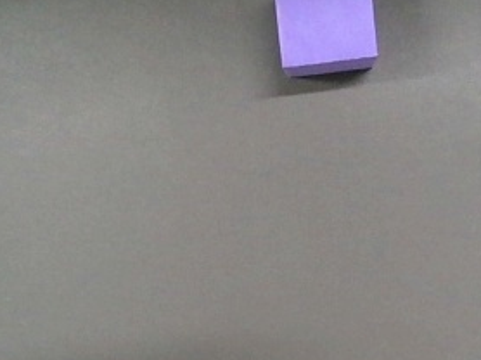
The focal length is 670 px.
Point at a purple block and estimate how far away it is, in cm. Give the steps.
Location: (322, 2)
Edge pixels: (277, 24), (373, 13)
Size in pixels = sqrt((373 - 277)^2 + (24 - 13)^2) = 97 px
Actual size: about 6.1 cm
Depth = focal length * actual size / size in pixels = 670 * 6.1 / 97 = 42.1 cm
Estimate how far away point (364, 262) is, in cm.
50.0
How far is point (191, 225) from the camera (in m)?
0.50
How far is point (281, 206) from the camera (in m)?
0.50
